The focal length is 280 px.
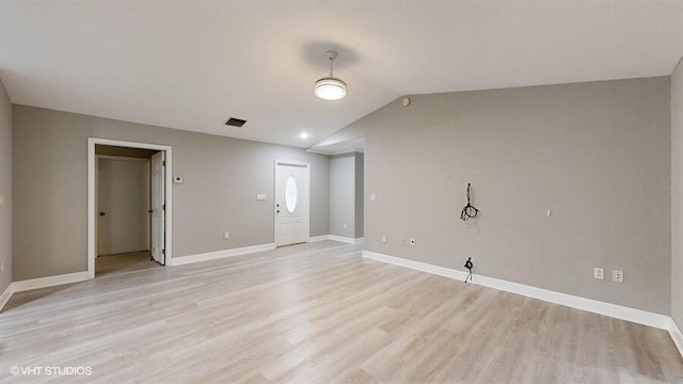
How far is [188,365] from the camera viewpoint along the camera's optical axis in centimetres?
208

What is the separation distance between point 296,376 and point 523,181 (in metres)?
3.48

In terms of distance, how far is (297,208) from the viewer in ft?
22.8

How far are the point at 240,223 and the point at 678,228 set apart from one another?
20.1 feet

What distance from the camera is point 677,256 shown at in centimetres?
259

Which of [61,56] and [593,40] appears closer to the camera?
[593,40]

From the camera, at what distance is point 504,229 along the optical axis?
150 inches

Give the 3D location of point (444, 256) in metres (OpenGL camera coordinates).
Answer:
(1.62, -1.02, -4.38)

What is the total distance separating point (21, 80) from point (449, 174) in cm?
554

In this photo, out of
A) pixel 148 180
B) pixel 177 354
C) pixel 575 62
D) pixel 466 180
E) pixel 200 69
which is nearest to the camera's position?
pixel 177 354

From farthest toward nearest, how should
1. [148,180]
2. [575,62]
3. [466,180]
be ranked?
1. [148,180]
2. [466,180]
3. [575,62]

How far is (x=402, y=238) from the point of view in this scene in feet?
16.2

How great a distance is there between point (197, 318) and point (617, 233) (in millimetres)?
4551

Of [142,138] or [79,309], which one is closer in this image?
[79,309]

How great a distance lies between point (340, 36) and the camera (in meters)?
2.88

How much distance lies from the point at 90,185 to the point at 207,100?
215 centimetres

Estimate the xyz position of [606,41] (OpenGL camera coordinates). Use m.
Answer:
(2.27, 1.29, -2.38)

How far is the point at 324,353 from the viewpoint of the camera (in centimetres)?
224

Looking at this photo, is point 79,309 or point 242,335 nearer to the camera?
point 242,335

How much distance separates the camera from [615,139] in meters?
3.04

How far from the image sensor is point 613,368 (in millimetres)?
2113

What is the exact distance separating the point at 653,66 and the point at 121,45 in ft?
17.1

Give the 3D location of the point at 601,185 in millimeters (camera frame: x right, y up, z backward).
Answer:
(2907, 78, -3109)
